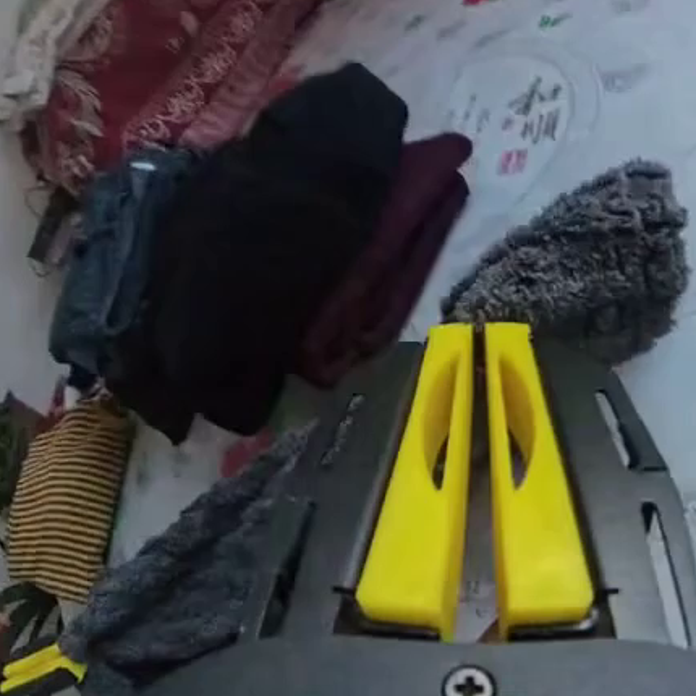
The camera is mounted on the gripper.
### Give the depth of the point at column 337, row 21 relative to the camera. No need to be exact.
About 1119 mm.

### What is the depth value of the point at column 47, row 483? No need to be exact.
About 916 mm.

### What's the distance from my viewpoint to the point at column 659, row 123? No need to be exact.
About 340 mm.

### Could you estimate how far the point at column 309, row 84 is from the camera? No need to be exact.
About 432 mm.

### Please estimate how far the point at column 47, row 483 lies from the point at column 407, row 162. No need to be exact.
About 1009 mm.

### Which would the camera see as farther away: the point at column 356, row 261 or the point at column 106, row 426?
The point at column 106, row 426.

### Estimate the real-world distance between the point at column 309, row 84 and the point at column 106, row 426. No need to be exact.
About 840 mm.

